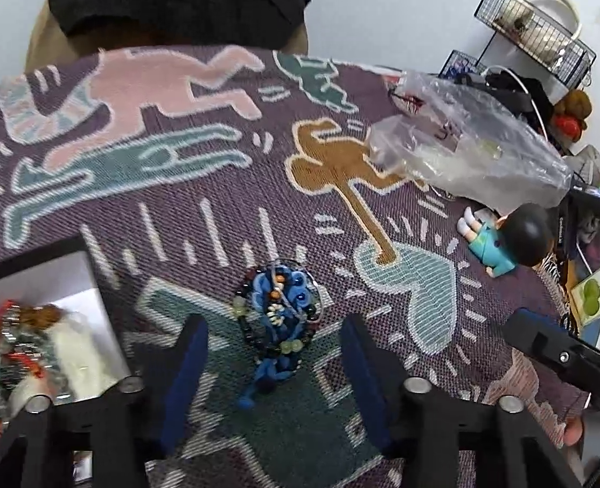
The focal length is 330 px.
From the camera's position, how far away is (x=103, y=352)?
14.0 centimetres

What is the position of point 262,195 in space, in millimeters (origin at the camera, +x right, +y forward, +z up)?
(-31, 276, 41)

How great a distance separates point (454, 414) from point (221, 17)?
57.8cm

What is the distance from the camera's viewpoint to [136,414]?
2.59 inches

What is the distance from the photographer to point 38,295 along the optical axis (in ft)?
0.485

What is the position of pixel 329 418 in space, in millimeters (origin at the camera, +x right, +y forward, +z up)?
(21, 189, -109)

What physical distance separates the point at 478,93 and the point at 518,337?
1.200 ft

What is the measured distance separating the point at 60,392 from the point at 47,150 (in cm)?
22.0

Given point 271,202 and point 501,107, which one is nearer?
point 271,202

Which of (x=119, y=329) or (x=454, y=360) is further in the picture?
(x=454, y=360)

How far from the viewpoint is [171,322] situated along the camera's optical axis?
0.626ft

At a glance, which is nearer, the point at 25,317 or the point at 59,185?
the point at 25,317

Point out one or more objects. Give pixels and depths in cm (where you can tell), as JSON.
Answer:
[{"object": "patterned purple tablecloth", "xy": [173, 211], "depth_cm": 23.7}, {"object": "crumpled clear plastic bag", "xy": [469, 146]}]

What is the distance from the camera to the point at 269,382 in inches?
7.14

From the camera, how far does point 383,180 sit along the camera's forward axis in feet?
1.121

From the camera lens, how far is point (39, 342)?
133mm

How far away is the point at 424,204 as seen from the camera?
345 millimetres

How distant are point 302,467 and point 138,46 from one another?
0.610m
